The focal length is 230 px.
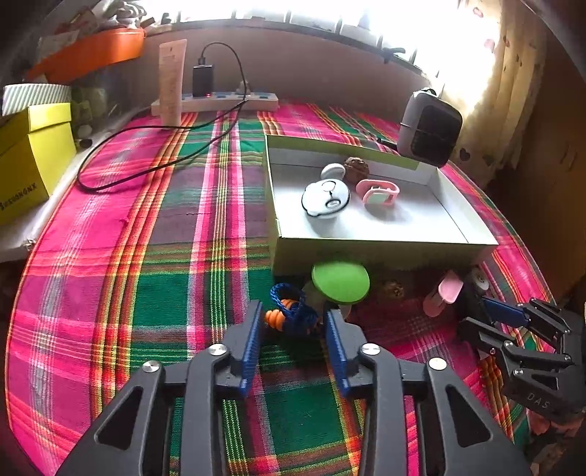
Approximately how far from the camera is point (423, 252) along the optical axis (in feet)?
0.48

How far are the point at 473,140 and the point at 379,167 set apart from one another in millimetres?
707

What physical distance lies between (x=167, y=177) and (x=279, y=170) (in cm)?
11.8

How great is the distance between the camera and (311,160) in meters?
0.24

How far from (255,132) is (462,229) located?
309mm

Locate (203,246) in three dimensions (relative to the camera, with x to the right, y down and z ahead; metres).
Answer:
(-0.064, -0.002, 0.151)

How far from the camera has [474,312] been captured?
0.430 ft

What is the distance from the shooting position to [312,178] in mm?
227

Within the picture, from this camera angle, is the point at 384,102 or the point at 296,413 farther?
the point at 384,102

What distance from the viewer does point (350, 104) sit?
0.54m

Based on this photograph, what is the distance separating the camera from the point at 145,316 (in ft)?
0.36

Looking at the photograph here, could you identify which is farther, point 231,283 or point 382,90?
point 382,90

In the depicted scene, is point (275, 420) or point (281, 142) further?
point (281, 142)

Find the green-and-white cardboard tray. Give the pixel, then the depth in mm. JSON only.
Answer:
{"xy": [384, 245], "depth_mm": 134}

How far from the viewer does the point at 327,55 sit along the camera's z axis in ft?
1.41

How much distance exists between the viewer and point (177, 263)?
13.9cm

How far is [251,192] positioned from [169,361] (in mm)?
154

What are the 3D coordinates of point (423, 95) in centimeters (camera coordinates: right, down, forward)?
(21.3, -25.0, 25.9)
